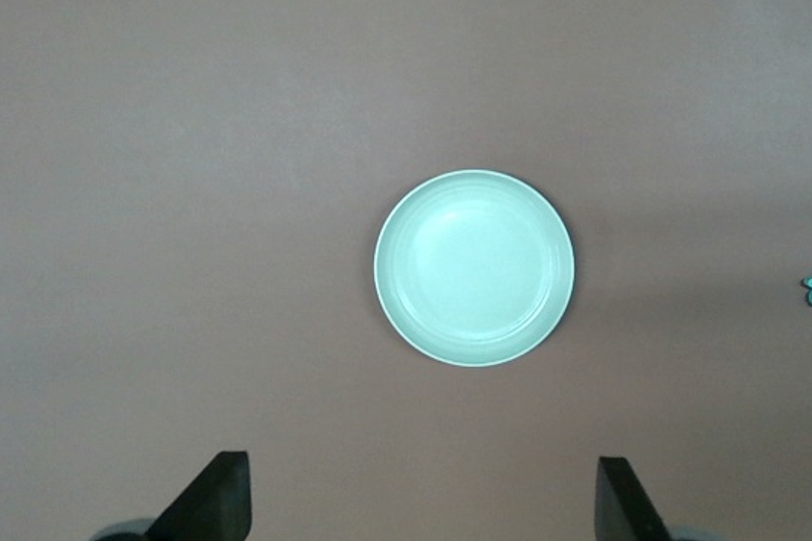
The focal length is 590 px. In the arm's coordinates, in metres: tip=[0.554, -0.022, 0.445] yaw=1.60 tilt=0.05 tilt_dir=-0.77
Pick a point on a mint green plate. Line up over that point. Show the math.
Mint green plate: at (473, 261)
Where the gripper would land: (469, 270)
Error right in the image ≈ 0.004 m
Error up in the image ≈ 0.009 m
Image right, in the arm's axes = (cos(yaw), sin(yaw)) = (cos(1.60), sin(1.60)) = (-0.029, 1.000)
Image up, in the arm's axes = (-sin(yaw), cos(yaw)) = (-1.000, -0.029)
Move = error right × image right + error up × image up = 0.004 × (-0.029, 1.000) + 0.009 × (-1.000, -0.029) = (-0.009, 0.004) m
Goal = tip + move = (0.554, -0.022) + (-0.009, 0.004) = (0.545, -0.018) m
Distance to move = √((-0.009)² + 0.004²) = 0.010 m
Lined up to begin with (within 0.02 m)? 0.010 < 0.02, so yes
